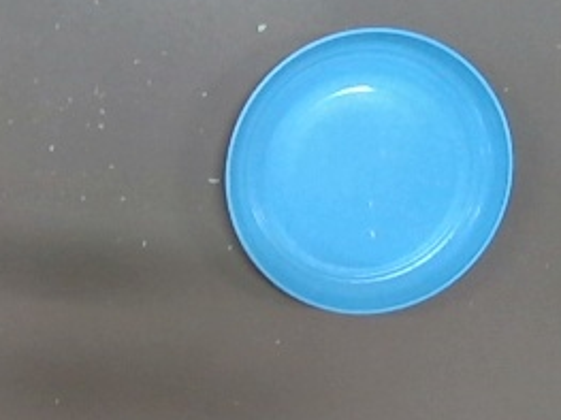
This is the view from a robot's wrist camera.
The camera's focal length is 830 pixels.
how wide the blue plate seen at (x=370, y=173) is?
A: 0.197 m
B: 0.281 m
A
